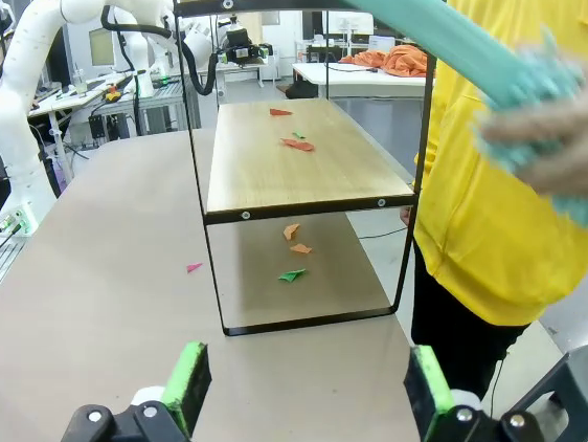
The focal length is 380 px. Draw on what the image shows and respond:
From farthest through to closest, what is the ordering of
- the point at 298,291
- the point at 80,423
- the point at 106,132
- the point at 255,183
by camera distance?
the point at 106,132 > the point at 298,291 > the point at 255,183 > the point at 80,423

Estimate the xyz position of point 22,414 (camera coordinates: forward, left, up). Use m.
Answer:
(0.335, 0.326, -0.229)

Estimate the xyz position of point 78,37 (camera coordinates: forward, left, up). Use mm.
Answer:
(3045, 2079, 1833)

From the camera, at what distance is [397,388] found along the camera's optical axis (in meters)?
0.325

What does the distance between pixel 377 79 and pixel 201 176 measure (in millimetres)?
1139

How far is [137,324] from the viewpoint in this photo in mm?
455

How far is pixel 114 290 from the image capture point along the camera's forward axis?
52.5 centimetres

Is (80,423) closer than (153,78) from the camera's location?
Yes

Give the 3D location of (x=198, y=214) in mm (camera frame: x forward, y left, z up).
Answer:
(687, 175, 13)

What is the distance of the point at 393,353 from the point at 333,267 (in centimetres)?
16.1

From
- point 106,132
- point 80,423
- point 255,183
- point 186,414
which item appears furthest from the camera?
point 106,132

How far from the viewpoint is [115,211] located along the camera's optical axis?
0.773 m

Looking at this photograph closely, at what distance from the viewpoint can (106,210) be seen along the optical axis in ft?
2.588

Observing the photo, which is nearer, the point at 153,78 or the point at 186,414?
the point at 186,414

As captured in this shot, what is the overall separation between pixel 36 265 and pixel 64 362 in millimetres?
324

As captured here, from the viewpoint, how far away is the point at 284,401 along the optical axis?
1.092 ft

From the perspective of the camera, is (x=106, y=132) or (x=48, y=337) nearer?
(x=48, y=337)

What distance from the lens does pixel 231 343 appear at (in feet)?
1.338

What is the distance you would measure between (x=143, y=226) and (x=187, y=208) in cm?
9.1

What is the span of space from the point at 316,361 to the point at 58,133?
2.329 m

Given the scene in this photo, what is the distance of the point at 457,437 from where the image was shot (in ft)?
0.267

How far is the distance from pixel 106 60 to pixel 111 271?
2474 mm

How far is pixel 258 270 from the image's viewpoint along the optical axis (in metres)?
0.514
